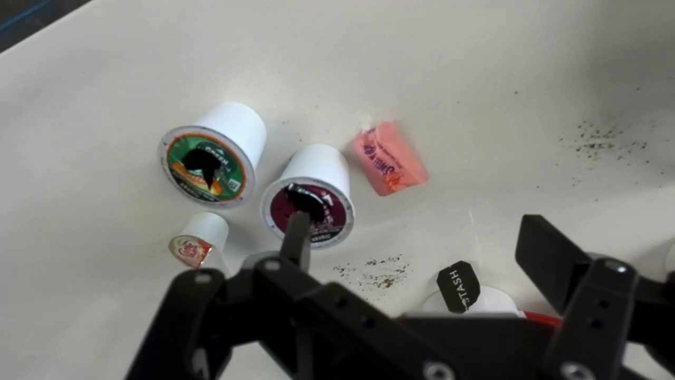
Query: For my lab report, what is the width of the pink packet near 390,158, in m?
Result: 0.032m
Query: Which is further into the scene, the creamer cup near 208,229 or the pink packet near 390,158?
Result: The creamer cup
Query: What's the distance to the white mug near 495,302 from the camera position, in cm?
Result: 27.6cm
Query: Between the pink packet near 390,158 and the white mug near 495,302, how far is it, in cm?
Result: 13.9cm
